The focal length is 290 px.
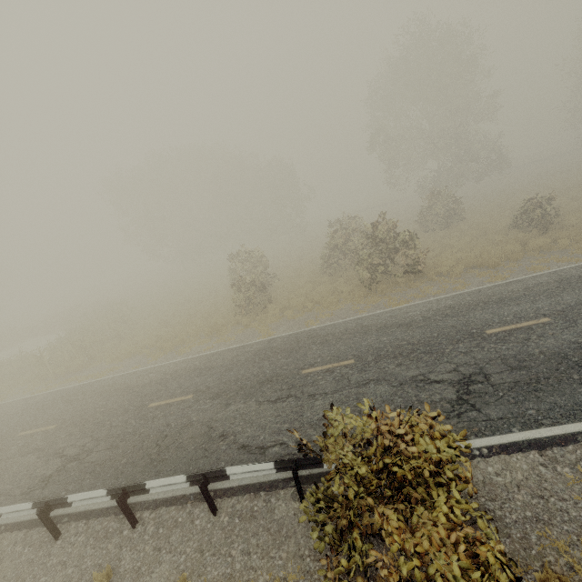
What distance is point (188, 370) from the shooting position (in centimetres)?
1259

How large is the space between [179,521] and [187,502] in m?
0.37

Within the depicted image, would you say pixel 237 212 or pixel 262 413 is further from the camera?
pixel 237 212

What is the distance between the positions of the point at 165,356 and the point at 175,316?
7.06 meters

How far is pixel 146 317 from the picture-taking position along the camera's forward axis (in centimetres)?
2448

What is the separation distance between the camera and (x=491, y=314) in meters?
9.77

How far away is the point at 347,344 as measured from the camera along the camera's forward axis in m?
10.7

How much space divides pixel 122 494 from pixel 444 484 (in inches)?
259

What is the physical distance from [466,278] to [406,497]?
488 inches

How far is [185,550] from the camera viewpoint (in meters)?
5.67

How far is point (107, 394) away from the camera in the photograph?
12.7m

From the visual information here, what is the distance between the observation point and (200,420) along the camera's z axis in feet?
29.4

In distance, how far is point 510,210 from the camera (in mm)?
22297

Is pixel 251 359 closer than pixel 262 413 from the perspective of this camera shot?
No

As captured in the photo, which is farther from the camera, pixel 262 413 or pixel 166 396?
pixel 166 396

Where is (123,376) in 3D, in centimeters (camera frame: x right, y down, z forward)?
(-818, 419, 1419)

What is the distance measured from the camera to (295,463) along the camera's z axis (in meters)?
5.81

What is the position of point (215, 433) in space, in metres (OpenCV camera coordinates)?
(-2.15, 4.04, 8.26)

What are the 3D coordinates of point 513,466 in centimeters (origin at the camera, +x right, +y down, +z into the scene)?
(407, 322, 533)

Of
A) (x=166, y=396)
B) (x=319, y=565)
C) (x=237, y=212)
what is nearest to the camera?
(x=319, y=565)

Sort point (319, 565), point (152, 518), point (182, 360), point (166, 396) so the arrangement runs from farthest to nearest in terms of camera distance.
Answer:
1. point (182, 360)
2. point (166, 396)
3. point (152, 518)
4. point (319, 565)

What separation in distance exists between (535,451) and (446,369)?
8.62 ft
